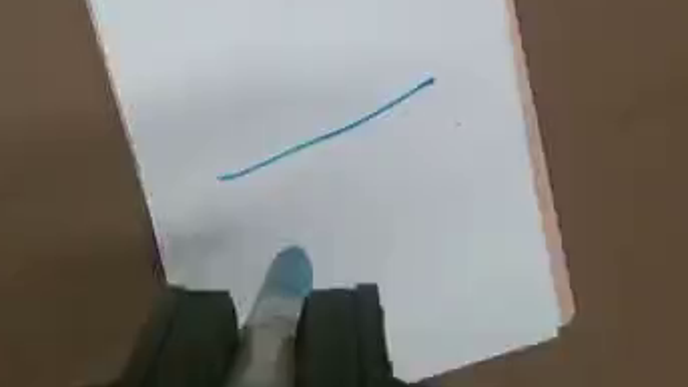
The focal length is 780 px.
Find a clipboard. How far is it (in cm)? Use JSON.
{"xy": [301, 1], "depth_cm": 40.7}
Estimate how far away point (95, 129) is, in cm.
39.8
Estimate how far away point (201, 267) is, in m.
0.418
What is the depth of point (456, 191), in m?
0.440
